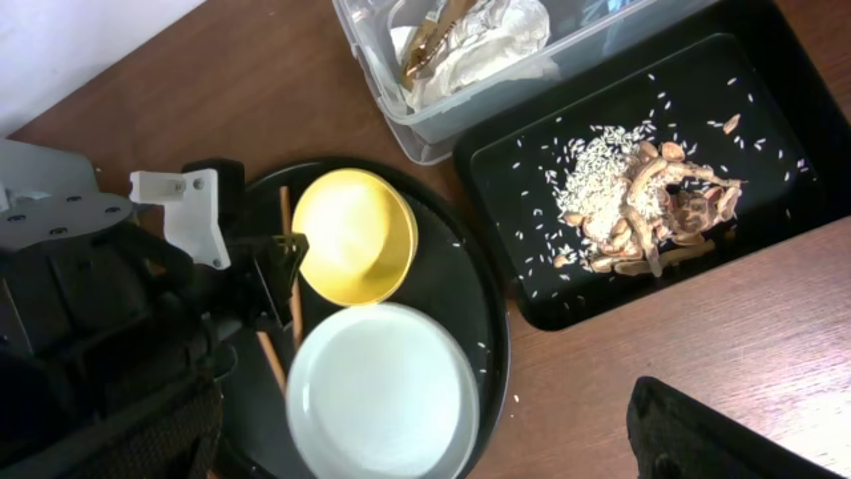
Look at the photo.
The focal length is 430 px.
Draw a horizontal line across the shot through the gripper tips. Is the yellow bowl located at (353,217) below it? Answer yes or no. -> no
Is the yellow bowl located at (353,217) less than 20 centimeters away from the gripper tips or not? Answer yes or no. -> no
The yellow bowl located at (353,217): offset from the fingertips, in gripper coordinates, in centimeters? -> left: 7.1 centimeters, down: 8.9 centimeters, forward: 32.9 centimeters
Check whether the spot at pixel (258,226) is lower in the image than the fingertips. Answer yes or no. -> no
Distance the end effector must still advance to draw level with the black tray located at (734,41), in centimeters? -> 33.3 centimeters
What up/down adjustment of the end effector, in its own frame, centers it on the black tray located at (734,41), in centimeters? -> up: 7.2 centimeters
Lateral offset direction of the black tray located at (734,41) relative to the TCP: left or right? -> right
